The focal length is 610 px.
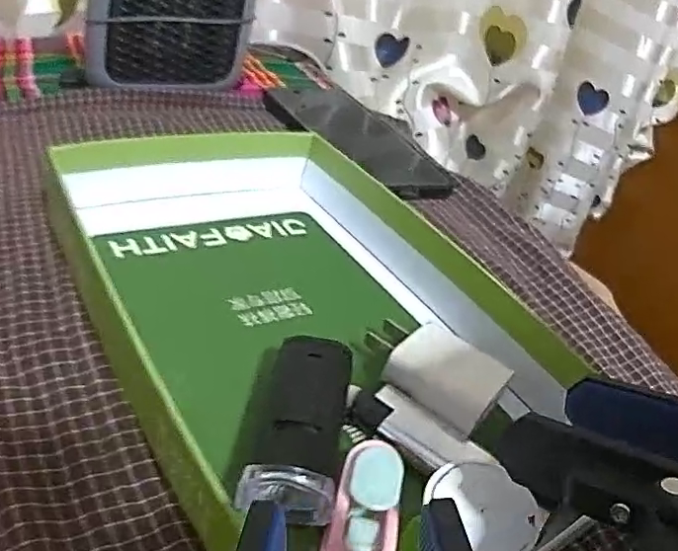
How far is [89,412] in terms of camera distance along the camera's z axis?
18.1 centimetres

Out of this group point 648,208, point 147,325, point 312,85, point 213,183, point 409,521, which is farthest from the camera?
point 648,208

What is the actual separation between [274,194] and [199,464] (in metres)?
0.20

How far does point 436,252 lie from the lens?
0.865ft

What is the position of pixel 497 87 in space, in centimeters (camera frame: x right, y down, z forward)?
(19.4, -23.8, 71.8)

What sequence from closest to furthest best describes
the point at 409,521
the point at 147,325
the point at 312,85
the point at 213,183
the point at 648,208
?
the point at 409,521 < the point at 147,325 < the point at 213,183 < the point at 312,85 < the point at 648,208

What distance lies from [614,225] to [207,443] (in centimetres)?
90.4

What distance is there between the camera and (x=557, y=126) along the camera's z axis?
793 millimetres

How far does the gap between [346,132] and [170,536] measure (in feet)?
1.00

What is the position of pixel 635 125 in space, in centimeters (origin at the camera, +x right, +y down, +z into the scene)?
(41.7, -22.5, 78.1)

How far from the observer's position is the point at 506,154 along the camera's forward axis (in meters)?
0.78

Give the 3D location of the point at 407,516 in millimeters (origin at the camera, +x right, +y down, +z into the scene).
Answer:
(21, 74, 176)

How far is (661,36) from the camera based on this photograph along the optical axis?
0.69 metres

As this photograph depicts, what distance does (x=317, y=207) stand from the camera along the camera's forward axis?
322 mm

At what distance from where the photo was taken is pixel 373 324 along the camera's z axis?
0.823 ft

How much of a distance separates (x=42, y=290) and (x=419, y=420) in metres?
0.15

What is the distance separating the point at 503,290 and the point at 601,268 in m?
0.81

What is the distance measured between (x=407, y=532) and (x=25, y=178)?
25.3cm

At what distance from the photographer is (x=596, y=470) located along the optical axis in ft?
0.46

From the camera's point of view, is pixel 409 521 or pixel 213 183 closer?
pixel 409 521

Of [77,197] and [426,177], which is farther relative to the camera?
[426,177]

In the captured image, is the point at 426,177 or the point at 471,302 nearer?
the point at 471,302

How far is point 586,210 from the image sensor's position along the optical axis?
87.2 centimetres
